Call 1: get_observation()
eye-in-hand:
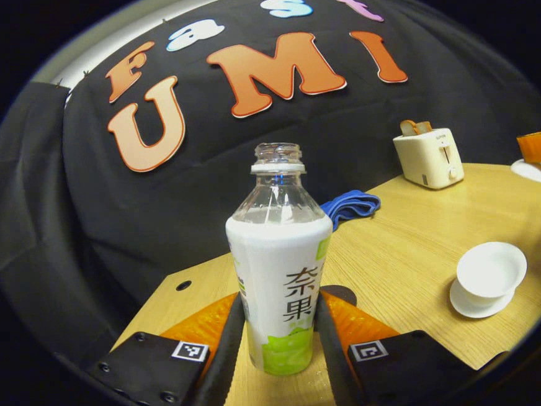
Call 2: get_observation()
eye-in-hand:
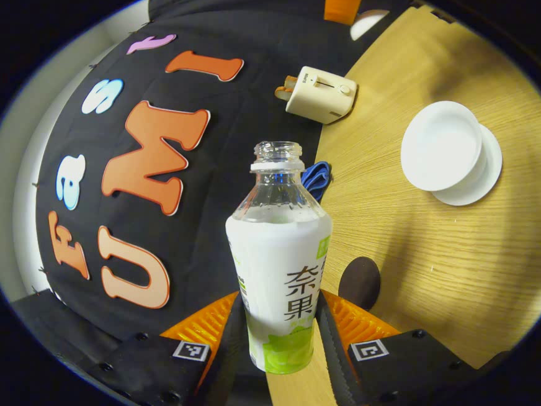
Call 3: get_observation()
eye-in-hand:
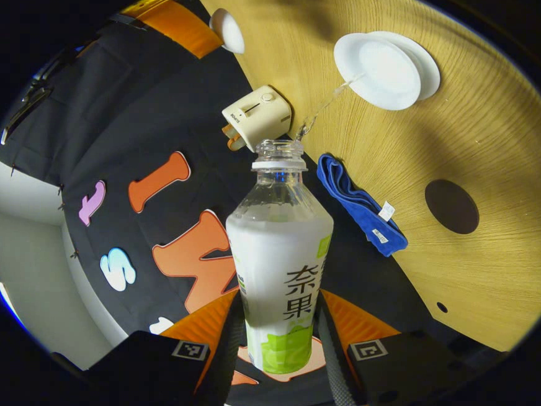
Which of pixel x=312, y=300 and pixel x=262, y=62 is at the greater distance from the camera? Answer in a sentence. Measured from the camera, the farther of pixel x=312, y=300 and pixel x=262, y=62 is pixel x=262, y=62.
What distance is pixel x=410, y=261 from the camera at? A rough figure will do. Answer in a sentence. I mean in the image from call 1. Along the camera's viewing axis, pixel x=410, y=261 is 9 inches out.
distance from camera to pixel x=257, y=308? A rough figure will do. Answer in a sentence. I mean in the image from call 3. The z-distance from the camera to pixel x=257, y=308 is 4 inches.
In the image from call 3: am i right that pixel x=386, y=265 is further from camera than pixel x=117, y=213 nope
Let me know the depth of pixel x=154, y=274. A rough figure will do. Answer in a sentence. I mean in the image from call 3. The camera is separated from pixel x=154, y=274 by 24 inches.
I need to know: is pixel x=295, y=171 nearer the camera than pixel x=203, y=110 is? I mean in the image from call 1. yep
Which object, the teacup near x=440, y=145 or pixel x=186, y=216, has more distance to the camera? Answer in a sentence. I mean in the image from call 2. In terms of distance to the camera, between the teacup near x=440, y=145 and pixel x=186, y=216 the larger belongs to pixel x=186, y=216.
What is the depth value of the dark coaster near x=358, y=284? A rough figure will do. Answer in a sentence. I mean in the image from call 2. The dark coaster near x=358, y=284 is at a depth of 9 inches.
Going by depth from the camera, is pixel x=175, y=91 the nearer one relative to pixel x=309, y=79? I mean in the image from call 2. nope
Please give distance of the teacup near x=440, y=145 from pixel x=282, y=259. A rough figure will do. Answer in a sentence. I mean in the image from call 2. The direct distance between the teacup near x=440, y=145 and pixel x=282, y=259 works out to 6 inches.
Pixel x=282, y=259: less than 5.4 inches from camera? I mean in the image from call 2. yep
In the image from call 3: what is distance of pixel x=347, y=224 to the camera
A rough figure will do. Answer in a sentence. The camera sees pixel x=347, y=224 at a depth of 22 inches.
